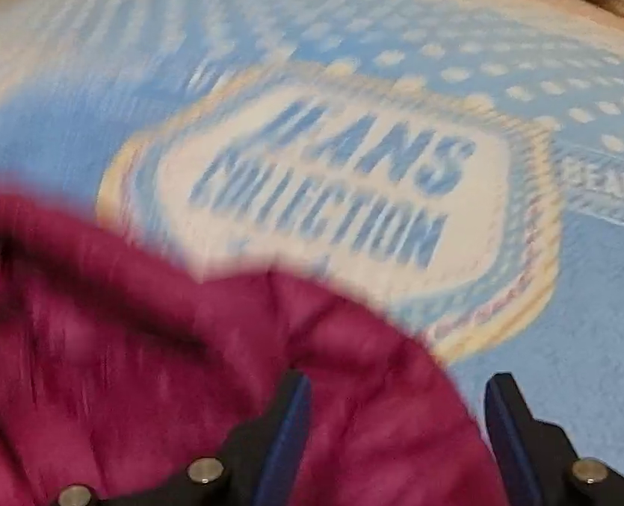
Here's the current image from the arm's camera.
The spot at pixel x=557, y=29 is more remote from the camera than the spot at pixel x=622, y=225 by 33 centimeters.
Of the spot at pixel x=427, y=454 and the spot at pixel x=256, y=32, the one farther from the camera is the spot at pixel x=256, y=32.
Between the spot at pixel x=380, y=280 and the spot at pixel x=293, y=280, the greater distance from the camera belongs to the spot at pixel x=380, y=280.
Measured from the camera, the spot at pixel x=18, y=260 is 23 centimeters away.
